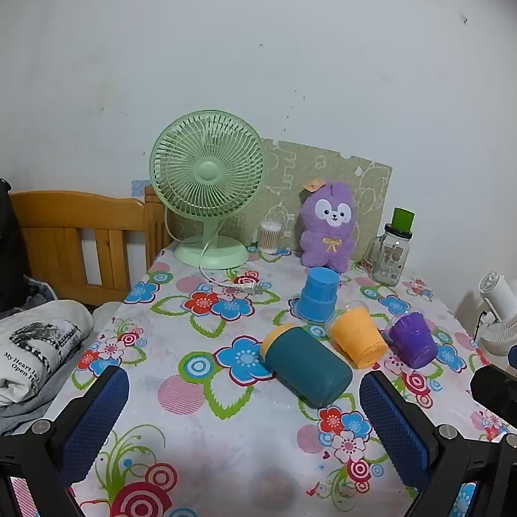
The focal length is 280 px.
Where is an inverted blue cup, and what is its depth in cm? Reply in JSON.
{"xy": [318, 294], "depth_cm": 43.4}
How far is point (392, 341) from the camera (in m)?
0.428
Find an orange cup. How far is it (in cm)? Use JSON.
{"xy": [359, 338], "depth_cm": 35.8}
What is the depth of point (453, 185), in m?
0.614
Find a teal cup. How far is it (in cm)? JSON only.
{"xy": [306, 365], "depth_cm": 30.5}
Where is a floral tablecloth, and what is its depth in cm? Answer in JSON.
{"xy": [195, 430], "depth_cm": 26.5}
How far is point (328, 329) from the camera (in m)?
0.415
